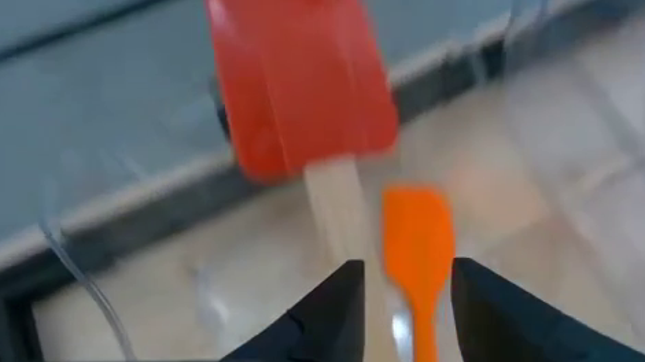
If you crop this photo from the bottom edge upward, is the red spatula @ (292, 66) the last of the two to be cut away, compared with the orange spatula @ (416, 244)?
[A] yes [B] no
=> A
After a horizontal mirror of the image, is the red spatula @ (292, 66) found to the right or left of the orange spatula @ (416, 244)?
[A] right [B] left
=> A
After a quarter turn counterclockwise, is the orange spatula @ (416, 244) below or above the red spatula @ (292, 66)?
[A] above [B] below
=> A
